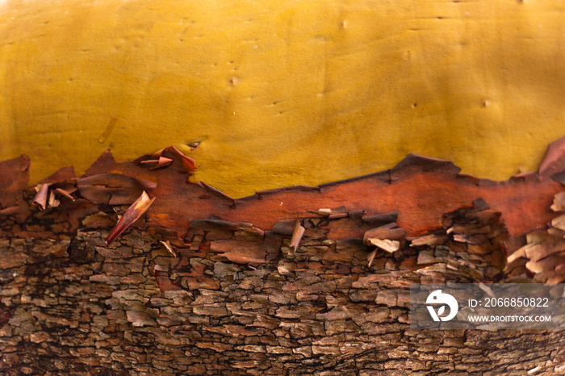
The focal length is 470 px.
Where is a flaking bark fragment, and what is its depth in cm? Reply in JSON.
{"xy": [130, 216], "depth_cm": 31.4}
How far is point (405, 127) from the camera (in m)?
0.30
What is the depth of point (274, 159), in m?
0.31
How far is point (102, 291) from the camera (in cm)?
33.0
